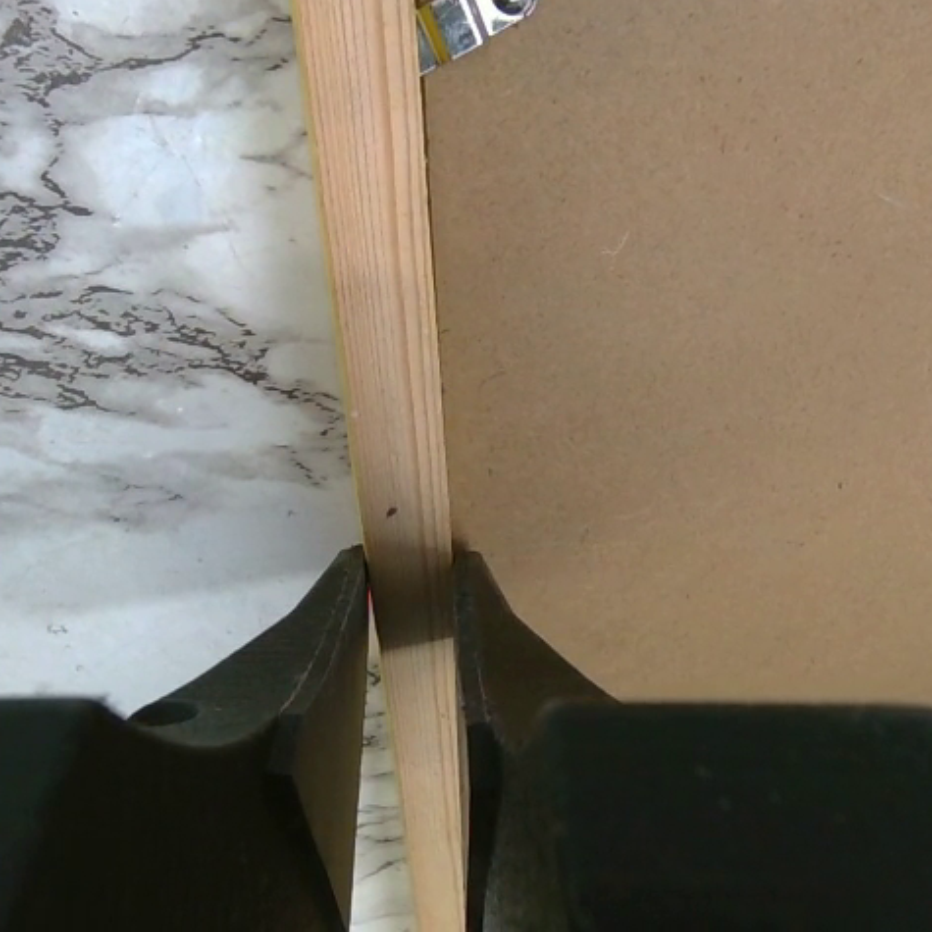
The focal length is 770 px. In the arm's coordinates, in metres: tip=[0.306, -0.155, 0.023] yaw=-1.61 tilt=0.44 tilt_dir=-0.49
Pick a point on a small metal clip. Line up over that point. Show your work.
Small metal clip: pixel (462, 20)
Where the gripper would land: (413, 568)
Offset right in the image ≈ 0.009 m
Offset up in the image ≈ 0.092 m
Image right, in the arm's axes = (cos(yaw), sin(yaw)) = (cos(-1.61), sin(-1.61)) = (-0.039, -0.999)
Image up, in the arm's axes = (-sin(yaw), cos(yaw)) = (0.999, -0.039)
Move = offset right · image right + offset up · image up = 0.009 · (-0.039, -0.999) + 0.092 · (0.999, -0.039) = (0.092, -0.013) m
Target = tip + move = (0.306, -0.155) + (0.092, -0.013) = (0.398, -0.168) m
Length of the move = √(0.092² + (-0.013)²) = 0.093 m
Lined up before the move (within 0.02 m)? 0.093 ≥ 0.02, so no
